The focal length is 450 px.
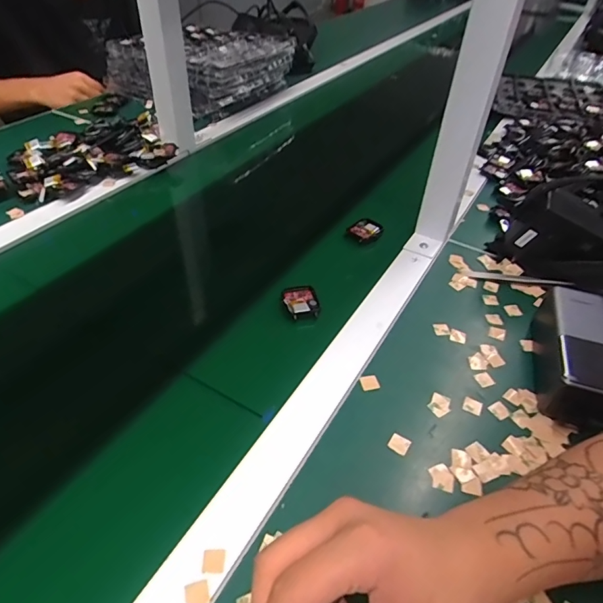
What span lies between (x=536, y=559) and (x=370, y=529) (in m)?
0.103

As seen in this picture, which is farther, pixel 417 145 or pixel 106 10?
pixel 106 10

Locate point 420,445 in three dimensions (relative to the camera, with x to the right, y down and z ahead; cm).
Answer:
(9.8, 11.8, 37.3)

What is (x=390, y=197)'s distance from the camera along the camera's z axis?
0.616 m

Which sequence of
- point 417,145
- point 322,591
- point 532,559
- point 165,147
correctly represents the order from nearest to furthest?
point 322,591 → point 532,559 → point 417,145 → point 165,147

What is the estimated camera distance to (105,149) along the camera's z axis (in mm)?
717

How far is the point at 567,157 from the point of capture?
2.567 feet

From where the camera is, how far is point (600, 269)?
1.684 feet

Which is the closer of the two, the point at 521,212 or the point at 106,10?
the point at 521,212

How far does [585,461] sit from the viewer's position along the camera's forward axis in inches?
11.64

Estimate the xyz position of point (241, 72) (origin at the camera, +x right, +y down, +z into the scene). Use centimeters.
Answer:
(-11.7, -45.0, 88.7)

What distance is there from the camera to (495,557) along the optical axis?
243mm

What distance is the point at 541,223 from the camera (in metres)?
0.511

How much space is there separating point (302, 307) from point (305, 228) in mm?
339

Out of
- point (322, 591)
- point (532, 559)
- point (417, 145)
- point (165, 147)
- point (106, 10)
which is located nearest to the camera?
point (322, 591)

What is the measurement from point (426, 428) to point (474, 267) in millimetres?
261

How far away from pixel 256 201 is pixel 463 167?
413mm

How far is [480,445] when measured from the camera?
375 mm

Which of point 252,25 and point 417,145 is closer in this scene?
point 417,145

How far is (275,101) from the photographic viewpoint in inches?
37.41

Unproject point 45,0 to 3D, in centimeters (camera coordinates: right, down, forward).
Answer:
(-56.3, -66.2, 99.6)

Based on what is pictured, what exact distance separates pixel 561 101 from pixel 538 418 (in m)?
1.027

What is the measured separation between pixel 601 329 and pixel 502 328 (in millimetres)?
88
